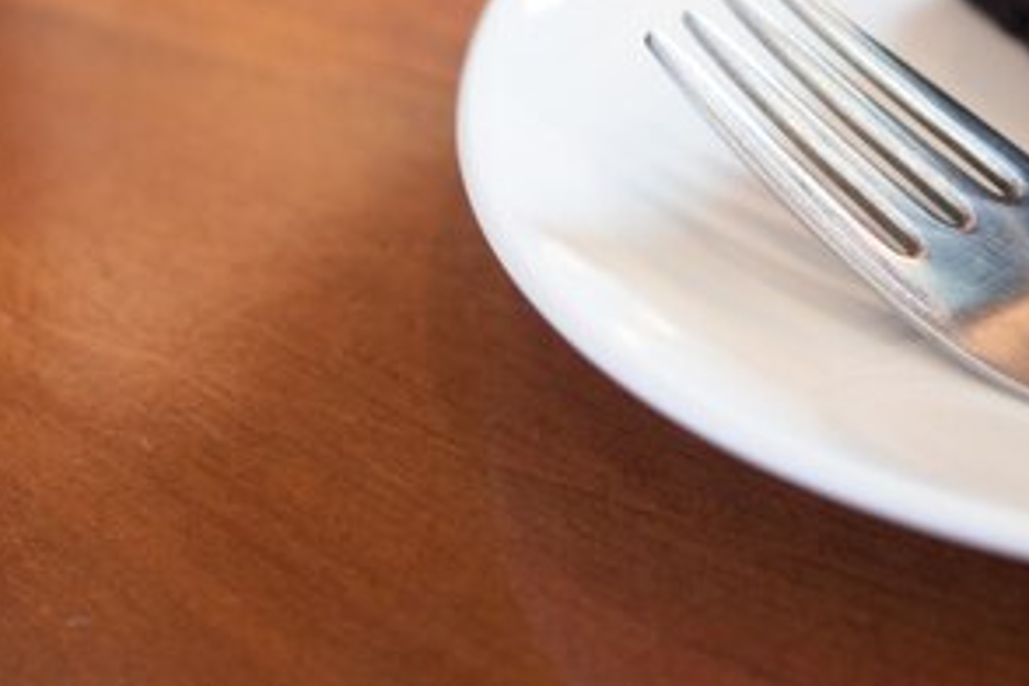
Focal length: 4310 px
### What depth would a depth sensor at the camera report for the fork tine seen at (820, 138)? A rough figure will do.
The fork tine seen at (820, 138) sits about 41 cm away.

